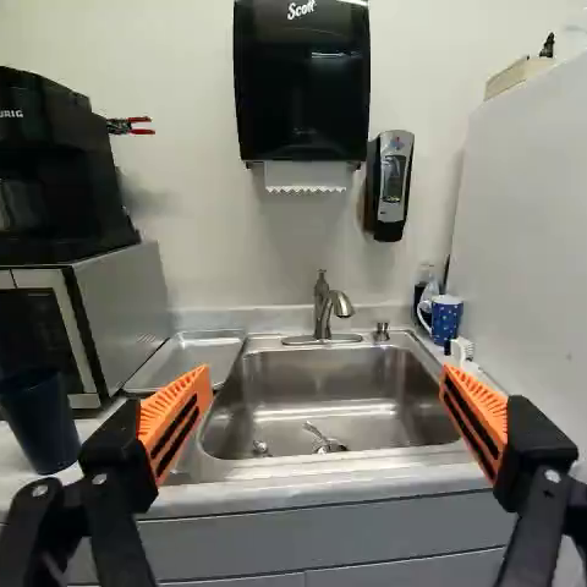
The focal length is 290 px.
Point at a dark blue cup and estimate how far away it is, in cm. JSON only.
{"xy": [39, 423], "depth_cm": 44.7}
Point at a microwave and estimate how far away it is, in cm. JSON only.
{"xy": [121, 316], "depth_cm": 66.5}
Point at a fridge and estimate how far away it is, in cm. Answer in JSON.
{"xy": [569, 246], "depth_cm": 50.7}
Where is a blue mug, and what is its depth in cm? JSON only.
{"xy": [446, 321], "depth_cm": 86.3}
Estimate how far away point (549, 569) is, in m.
0.077
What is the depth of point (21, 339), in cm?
53.1
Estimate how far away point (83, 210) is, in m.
0.613
